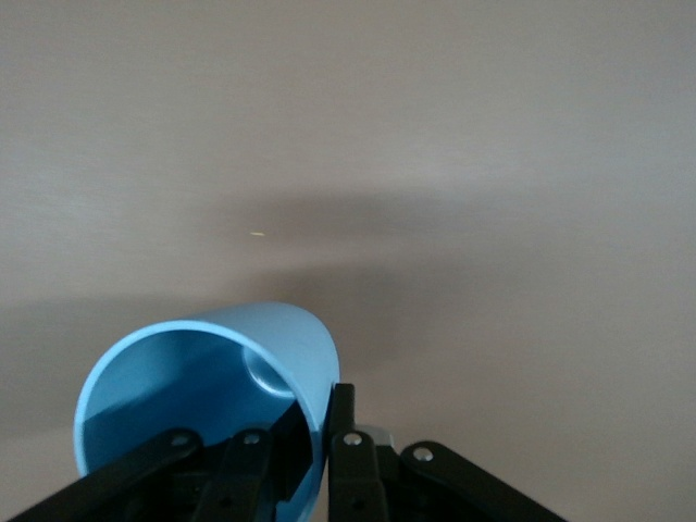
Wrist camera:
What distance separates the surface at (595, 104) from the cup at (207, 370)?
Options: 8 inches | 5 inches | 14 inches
14 inches
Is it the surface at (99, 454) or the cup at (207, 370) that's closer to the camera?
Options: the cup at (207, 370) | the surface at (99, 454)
the surface at (99, 454)
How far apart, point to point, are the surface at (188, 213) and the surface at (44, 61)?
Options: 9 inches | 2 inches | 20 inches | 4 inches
4 inches
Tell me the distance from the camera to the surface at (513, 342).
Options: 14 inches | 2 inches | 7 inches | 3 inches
14 inches
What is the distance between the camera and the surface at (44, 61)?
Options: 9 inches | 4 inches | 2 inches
9 inches
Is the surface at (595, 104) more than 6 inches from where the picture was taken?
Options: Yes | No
Yes
